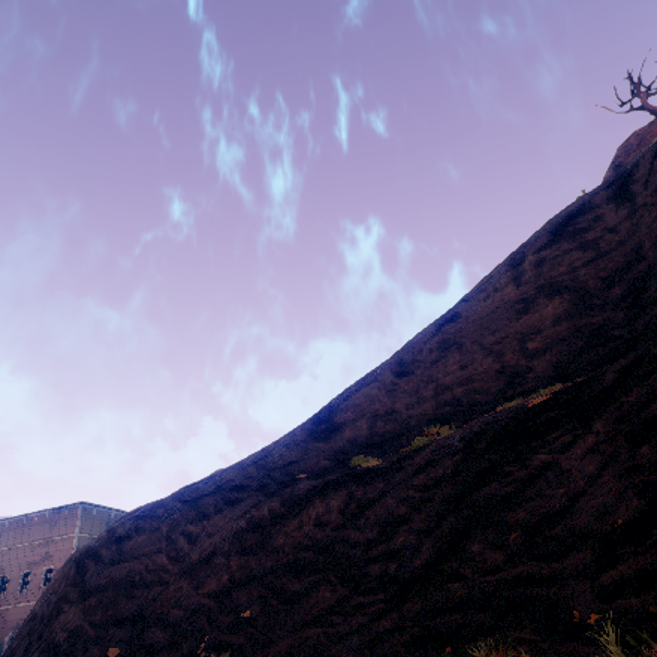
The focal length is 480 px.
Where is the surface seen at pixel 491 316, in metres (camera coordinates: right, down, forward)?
(4.81, -0.28, 14.08)

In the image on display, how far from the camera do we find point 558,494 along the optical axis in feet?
18.9

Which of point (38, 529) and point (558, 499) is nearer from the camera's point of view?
point (558, 499)

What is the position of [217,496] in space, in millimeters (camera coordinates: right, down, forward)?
(-3255, 4997, 13760)

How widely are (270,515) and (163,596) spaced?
9.58ft

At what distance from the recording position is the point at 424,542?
7.04 meters

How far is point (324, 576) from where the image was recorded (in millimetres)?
8203

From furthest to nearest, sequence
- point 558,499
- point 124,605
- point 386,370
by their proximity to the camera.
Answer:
point 386,370, point 124,605, point 558,499

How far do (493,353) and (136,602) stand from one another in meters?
10.8

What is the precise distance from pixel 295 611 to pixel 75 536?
1229 inches

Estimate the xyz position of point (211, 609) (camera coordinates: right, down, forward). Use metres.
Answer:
(-2.33, 5.64, 9.11)

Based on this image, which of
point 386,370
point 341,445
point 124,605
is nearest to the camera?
point 124,605

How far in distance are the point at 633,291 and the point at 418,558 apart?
8.19 m

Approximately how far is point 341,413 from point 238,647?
8.20m

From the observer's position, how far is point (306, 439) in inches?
582

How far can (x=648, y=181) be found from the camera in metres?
12.2

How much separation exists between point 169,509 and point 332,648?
373 inches

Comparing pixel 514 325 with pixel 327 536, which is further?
pixel 514 325

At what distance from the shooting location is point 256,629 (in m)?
7.84

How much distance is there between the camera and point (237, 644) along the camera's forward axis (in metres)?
7.67

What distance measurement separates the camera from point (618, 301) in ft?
36.6

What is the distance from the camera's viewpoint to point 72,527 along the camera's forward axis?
32647mm

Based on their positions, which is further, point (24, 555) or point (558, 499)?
point (24, 555)
